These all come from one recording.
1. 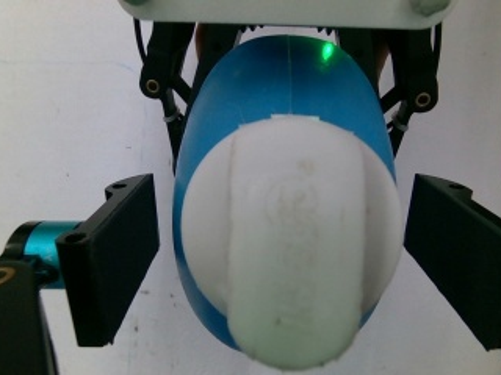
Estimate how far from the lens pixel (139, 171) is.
294 mm
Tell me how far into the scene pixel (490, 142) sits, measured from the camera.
271 mm
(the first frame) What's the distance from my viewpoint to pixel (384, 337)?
270 mm
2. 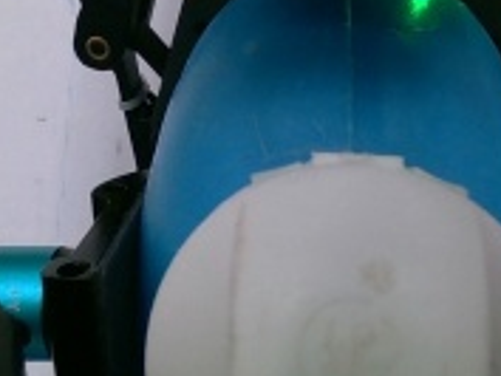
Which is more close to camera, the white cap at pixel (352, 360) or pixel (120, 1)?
the white cap at pixel (352, 360)
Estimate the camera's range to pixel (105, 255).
82 mm
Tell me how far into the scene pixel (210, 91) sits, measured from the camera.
85 mm
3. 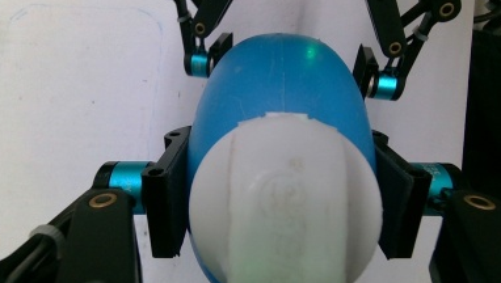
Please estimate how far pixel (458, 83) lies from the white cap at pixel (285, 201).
294 mm
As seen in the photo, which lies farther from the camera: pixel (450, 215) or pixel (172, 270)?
pixel (172, 270)
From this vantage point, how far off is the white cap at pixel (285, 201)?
54 mm
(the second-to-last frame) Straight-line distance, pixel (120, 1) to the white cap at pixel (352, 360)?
94 mm
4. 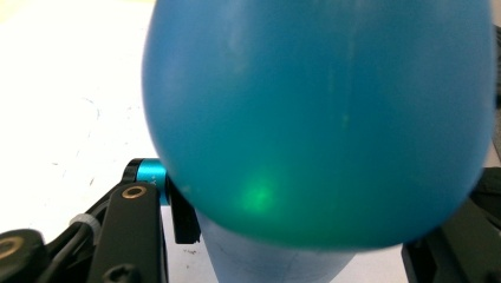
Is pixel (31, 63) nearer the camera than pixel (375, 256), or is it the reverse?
pixel (375, 256)
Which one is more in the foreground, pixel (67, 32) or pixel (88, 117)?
pixel (88, 117)
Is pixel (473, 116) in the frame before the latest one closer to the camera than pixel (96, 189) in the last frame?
no
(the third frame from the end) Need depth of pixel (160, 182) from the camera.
88 mm
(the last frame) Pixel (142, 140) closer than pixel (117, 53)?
yes
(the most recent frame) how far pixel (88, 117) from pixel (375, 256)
267 mm
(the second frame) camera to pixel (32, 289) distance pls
84 mm
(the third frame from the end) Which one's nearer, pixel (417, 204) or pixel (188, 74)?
pixel (417, 204)
